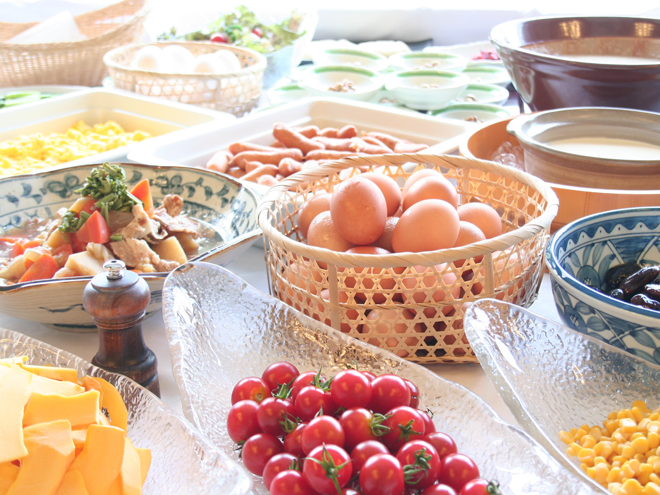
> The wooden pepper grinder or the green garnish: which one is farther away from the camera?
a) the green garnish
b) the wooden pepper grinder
a
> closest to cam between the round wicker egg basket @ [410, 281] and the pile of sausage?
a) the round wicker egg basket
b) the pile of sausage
a
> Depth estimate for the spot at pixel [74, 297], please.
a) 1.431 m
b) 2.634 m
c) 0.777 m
c
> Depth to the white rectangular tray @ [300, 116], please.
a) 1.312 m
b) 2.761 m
a
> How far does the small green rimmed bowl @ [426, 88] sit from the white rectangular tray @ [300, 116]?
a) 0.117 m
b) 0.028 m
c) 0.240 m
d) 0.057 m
c
